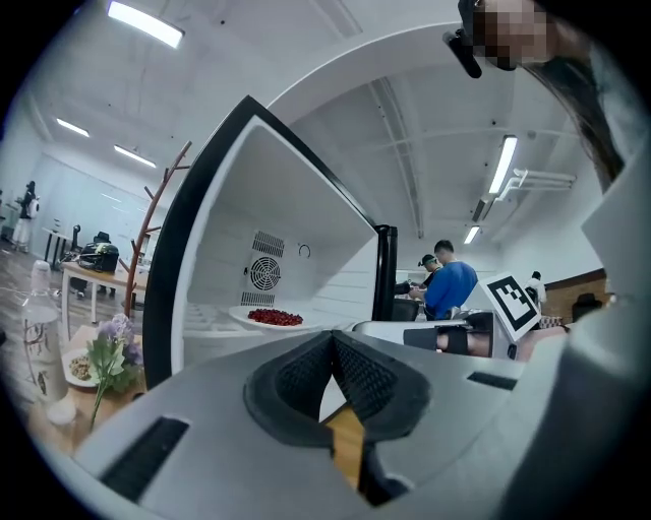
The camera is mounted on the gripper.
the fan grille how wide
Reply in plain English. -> 7.3 centimetres or so.
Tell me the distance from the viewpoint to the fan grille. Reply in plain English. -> It's 34.9 centimetres away.
